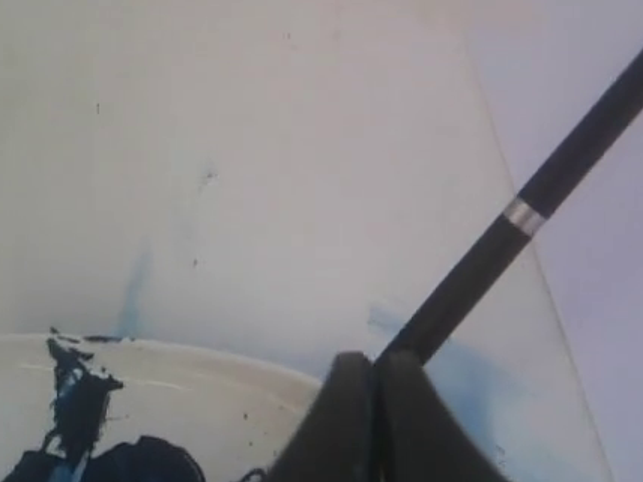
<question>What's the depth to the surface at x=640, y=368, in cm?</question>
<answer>19.5 centimetres, roughly.</answer>
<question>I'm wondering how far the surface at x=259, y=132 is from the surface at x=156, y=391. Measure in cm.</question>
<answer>Best guess: 10.2 centimetres.</answer>
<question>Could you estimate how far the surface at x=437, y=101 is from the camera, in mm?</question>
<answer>238 millimetres from the camera.</answer>
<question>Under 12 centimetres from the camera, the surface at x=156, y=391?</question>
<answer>no</answer>
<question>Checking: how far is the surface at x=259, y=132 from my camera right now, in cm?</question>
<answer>Approximately 27.6 centimetres.</answer>
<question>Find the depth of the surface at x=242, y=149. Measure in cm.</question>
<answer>27.9 centimetres from the camera.</answer>
